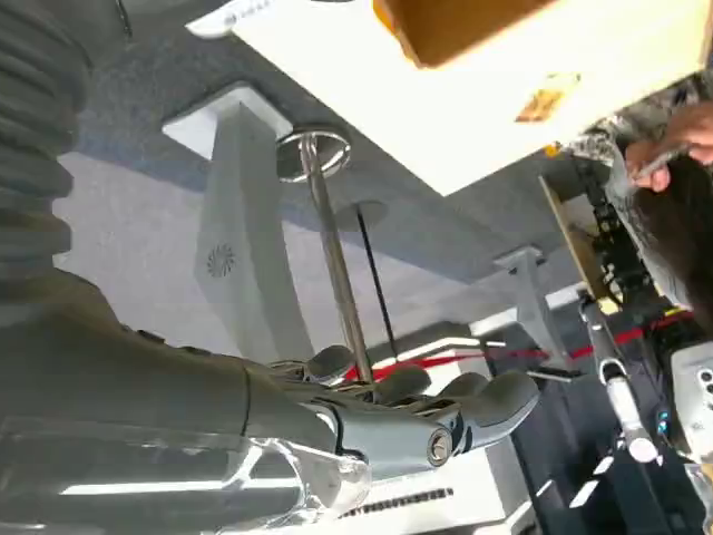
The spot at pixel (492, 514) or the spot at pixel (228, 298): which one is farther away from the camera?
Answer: spot at pixel (492, 514)
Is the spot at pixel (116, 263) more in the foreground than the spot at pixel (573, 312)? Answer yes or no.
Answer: yes
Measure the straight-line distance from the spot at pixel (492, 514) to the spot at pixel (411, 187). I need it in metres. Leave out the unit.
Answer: 4.00
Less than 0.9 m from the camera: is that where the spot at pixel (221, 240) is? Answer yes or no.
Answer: no
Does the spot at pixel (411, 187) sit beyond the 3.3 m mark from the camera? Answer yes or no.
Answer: no
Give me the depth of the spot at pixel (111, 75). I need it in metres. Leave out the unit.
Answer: 1.36
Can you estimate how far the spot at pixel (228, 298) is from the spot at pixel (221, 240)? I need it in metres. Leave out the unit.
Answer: 0.18
